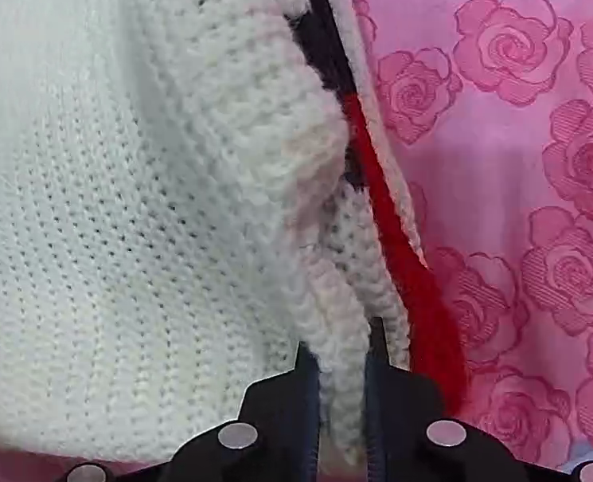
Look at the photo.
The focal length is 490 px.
Operator: Please tell me the depth of point column 425, row 452 as seen from the camera.
Robot: ~2.8in
Operator: please estimate depth for point column 383, row 5
Robot: ~6.2in
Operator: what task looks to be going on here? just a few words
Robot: gripping or folding a knit garment
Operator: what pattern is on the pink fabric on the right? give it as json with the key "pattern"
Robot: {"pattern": "roses"}
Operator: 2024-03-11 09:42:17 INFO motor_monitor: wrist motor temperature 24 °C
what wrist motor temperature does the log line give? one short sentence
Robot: the wrist motor temperature is 24 °c.
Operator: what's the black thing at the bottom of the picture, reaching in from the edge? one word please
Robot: gripper
